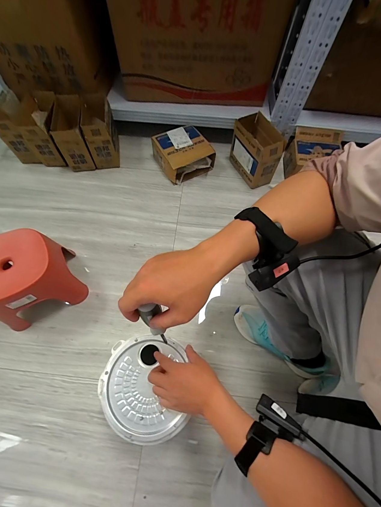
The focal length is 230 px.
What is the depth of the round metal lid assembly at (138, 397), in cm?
48.0
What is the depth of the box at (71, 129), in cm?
94.3
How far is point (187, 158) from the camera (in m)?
0.934
